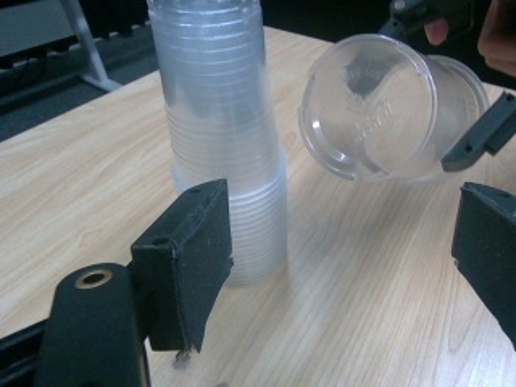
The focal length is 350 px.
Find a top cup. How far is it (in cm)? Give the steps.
Location: (395, 100)
Edge pixels: (367, 180), (412, 49)
Span in the image = sqrt((412 - 367)**2 + (180 - 49)**2) = 139 px
Physical span ~ 4.5 cm
Depth = focal length * physical span / span in the image = 350 * 4.5 / 139 = 11.3 cm
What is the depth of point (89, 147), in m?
0.372
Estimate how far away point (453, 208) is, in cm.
32.5
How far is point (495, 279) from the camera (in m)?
0.082
